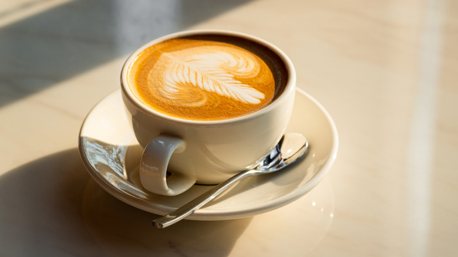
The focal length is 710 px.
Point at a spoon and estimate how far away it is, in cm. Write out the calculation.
Location: (264, 166)
Edge pixels: (155, 226), (306, 139)
Apparent span = √((306 − 155)² + (226 − 139)²) = 174 px
Physical span ≈ 10.4 cm
Depth = focal length × physical span ÷ apparent span = 710 × 10.4 ÷ 174 = 42.4 cm
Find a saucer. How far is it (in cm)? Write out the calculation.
Location: (233, 203)
Edge pixels: (84, 161), (330, 166)
Apparent span = √((330 − 84)² + (166 − 161)²) = 246 px
Physical span ≈ 14.4 cm
Depth = focal length × physical span ÷ apparent span = 710 × 14.4 ÷ 246 = 41.6 cm
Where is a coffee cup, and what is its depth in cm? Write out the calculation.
Location: (205, 106)
Edge pixels: (141, 145), (286, 57)
Apparent span = √((286 − 141)² + (145 − 57)²) = 170 px
Physical span ≈ 9.7 cm
Depth = focal length × physical span ÷ apparent span = 710 × 9.7 ÷ 170 = 40.5 cm
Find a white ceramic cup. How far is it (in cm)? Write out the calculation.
Location: (204, 137)
Edge pixels: (142, 155), (292, 105)
Apparent span = √((292 − 142)² + (155 − 105)²) = 158 px
Physical span ≈ 8.7 cm
Depth = focal length × physical span ÷ apparent span = 710 × 8.7 ÷ 158 = 39.1 cm
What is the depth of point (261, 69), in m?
0.431
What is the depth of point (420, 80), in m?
0.535
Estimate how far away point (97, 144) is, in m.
0.425
